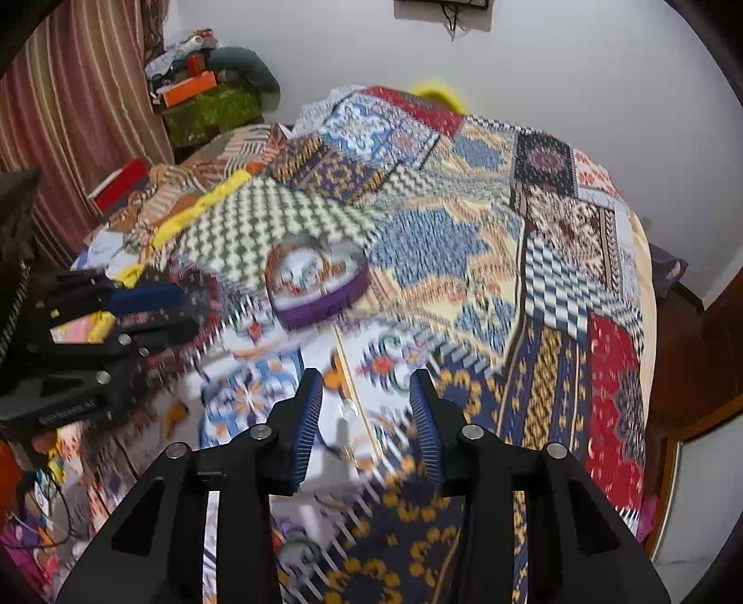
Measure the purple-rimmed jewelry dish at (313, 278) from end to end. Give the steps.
Physical span ~ 9.5 cm
Edge pixels: (267, 290), (366, 259)
Apparent span = sqrt((366 - 267)**2 + (290 - 259)**2) = 104 px
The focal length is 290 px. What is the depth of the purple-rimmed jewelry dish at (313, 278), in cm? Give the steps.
Distance = focal length * physical span / apparent span = 290 * 9.5 / 104 = 26.5 cm
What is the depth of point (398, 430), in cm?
17.0
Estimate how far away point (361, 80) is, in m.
1.078
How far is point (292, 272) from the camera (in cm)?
27.5
